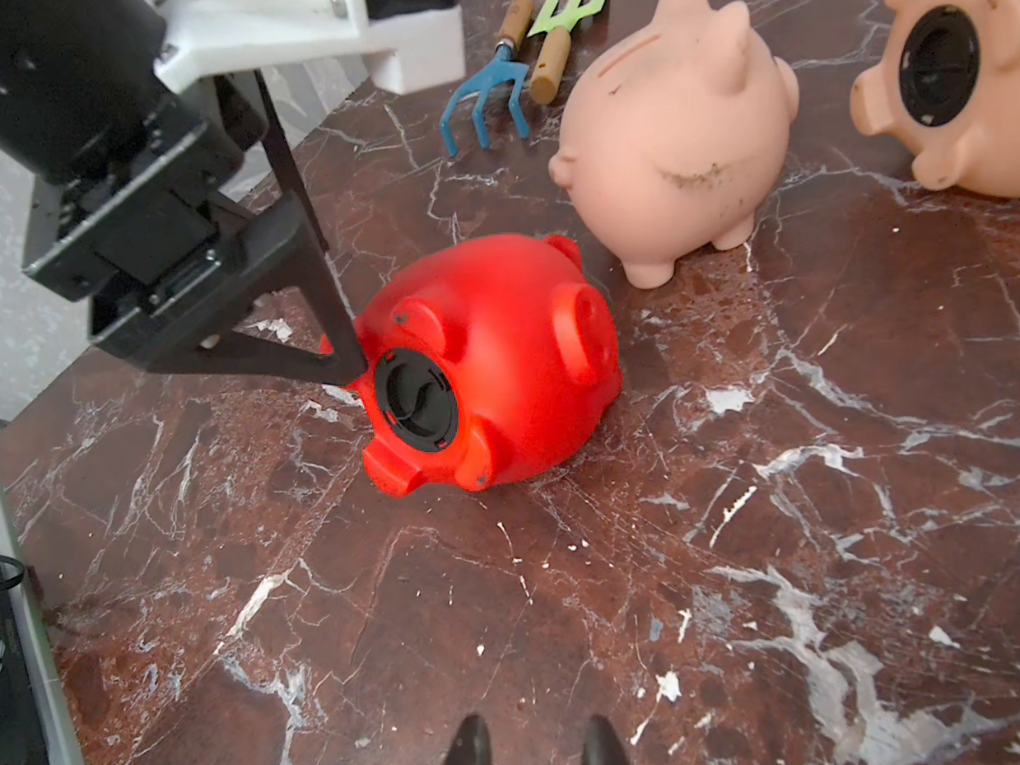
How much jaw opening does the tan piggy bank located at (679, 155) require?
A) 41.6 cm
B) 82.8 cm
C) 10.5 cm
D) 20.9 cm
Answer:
C
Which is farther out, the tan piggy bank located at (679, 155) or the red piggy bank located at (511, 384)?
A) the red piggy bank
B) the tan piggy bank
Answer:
B
